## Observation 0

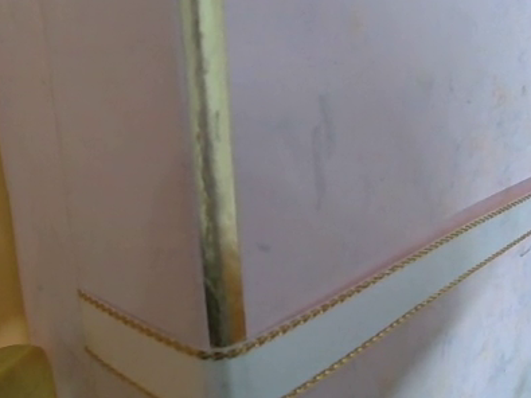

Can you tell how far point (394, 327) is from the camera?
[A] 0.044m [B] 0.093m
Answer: B
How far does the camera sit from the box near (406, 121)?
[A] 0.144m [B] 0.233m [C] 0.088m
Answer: C
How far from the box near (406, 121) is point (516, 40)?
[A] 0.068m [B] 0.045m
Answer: B
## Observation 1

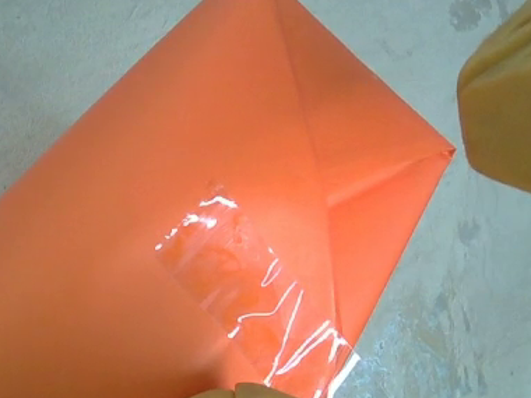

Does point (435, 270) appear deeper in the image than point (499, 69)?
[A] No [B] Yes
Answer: B
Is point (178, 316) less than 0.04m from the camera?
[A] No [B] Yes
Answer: A
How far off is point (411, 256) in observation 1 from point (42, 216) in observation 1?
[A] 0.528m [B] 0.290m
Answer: B
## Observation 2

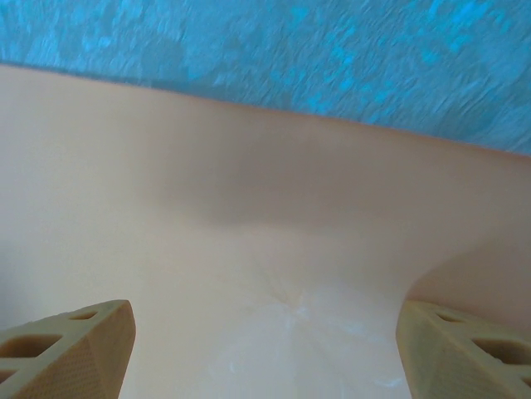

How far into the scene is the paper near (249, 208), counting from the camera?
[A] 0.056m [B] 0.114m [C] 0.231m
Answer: B
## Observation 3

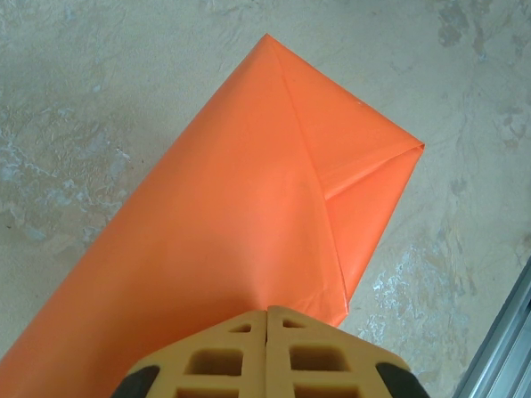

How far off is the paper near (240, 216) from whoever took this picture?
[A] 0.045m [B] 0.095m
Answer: B
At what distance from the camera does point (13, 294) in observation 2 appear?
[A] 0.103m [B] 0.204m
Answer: B
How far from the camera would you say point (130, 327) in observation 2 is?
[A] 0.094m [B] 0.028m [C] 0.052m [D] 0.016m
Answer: A
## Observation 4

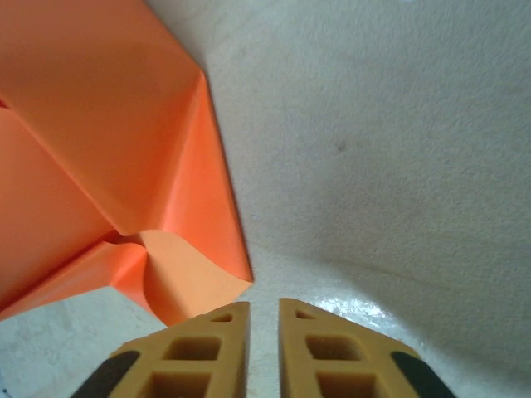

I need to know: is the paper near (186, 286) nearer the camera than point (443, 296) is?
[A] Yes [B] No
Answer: B
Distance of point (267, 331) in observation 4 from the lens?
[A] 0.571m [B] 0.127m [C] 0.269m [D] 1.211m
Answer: B
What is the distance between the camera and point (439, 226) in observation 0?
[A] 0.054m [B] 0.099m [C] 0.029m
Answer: B
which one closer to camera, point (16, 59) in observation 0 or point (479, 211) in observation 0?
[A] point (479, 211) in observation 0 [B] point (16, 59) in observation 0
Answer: B
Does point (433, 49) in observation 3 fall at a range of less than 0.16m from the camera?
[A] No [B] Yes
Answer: A
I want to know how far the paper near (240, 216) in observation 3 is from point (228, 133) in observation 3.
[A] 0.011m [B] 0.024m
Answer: B
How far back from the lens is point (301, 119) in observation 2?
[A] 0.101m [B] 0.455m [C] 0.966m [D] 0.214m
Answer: A
